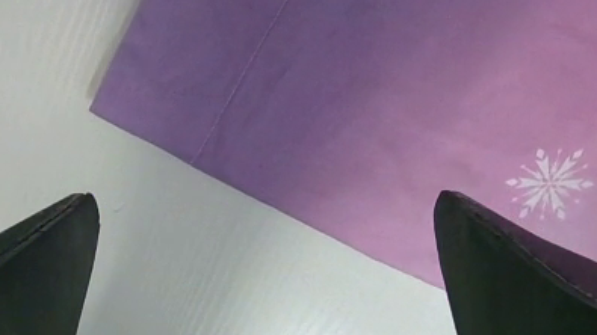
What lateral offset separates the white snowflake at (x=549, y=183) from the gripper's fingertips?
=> 120 mm right
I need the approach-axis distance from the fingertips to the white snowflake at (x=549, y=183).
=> about 61 mm
